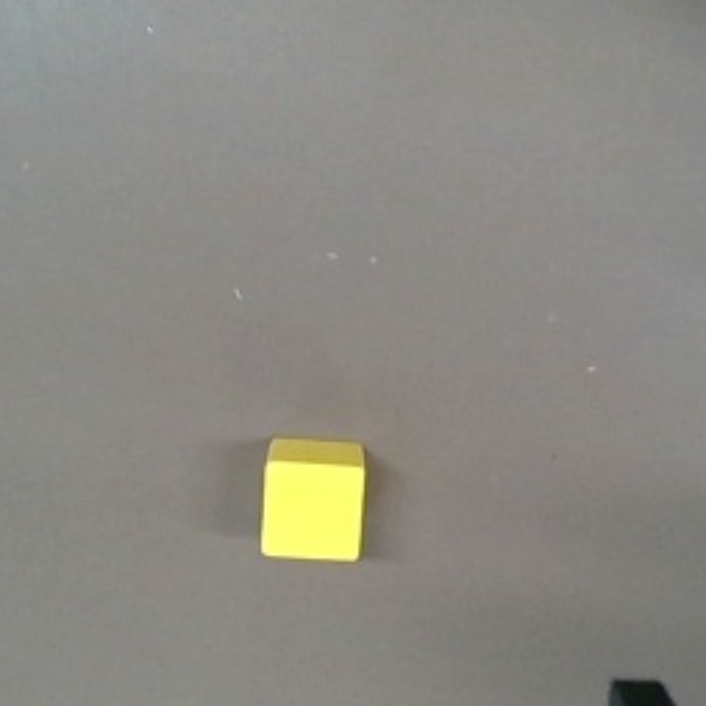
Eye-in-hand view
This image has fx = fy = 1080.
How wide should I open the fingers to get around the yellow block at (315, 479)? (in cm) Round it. 5 cm.
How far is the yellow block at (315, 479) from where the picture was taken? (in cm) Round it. 54 cm.
